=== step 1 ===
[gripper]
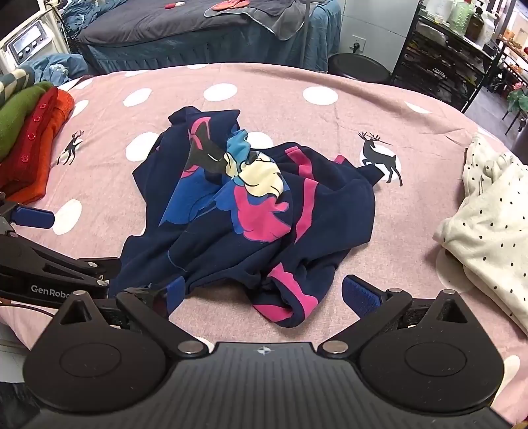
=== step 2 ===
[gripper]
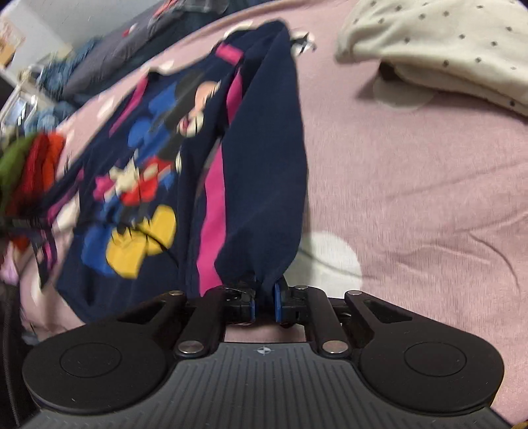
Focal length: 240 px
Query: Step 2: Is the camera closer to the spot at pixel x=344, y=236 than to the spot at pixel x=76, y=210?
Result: Yes.
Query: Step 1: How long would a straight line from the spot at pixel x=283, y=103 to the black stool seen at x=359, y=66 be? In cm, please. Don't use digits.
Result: Eighty-five centimetres.
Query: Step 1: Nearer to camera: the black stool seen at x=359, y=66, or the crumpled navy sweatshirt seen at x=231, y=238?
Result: The crumpled navy sweatshirt.
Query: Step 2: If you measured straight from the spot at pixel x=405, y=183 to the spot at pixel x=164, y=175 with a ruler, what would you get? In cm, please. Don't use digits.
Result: Twenty-three centimetres.
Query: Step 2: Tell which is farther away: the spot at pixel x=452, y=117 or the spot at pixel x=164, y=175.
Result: The spot at pixel x=164, y=175.
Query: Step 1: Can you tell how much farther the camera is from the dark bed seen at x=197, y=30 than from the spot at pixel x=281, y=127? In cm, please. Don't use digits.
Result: Thirty-five centimetres.
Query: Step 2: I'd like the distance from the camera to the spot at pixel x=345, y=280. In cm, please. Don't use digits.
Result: Fourteen centimetres.
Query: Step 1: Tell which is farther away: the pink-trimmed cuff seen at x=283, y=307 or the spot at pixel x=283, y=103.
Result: The spot at pixel x=283, y=103.
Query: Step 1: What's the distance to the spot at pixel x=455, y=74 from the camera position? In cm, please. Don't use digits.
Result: Sixty-three centimetres.
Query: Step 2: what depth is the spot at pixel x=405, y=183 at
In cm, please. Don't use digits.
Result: Fourteen centimetres.
